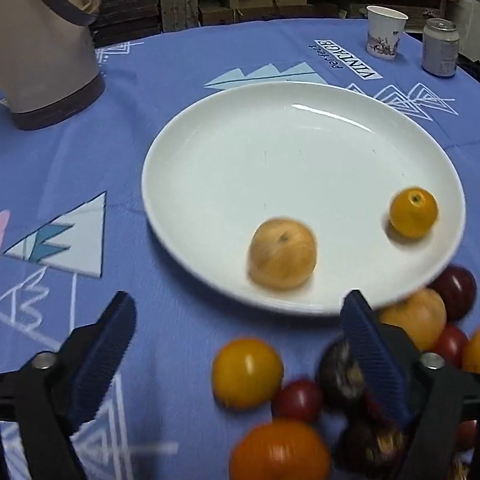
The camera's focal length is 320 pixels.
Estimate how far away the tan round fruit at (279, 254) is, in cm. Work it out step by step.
True size ~ 4.1 cm
Edge pixels: (248, 251), (317, 258)
Apparent size = sqrt((317 - 248)**2 + (258 - 251)**2) = 69 px
Depth = focal length * true size / apparent size = 320 * 4.1 / 69 = 19.0 cm
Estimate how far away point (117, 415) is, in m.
0.152
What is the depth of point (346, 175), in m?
0.272
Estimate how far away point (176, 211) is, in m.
0.235
